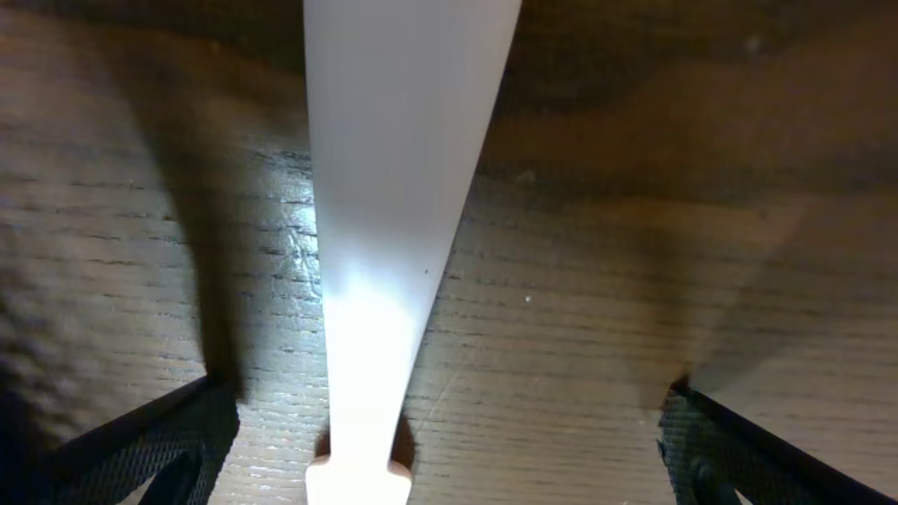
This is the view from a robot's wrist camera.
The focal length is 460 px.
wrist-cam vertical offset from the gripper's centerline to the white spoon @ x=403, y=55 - 70 millimeters up
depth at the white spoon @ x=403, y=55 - 54 millimeters
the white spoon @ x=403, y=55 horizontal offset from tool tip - 5 millimeters left
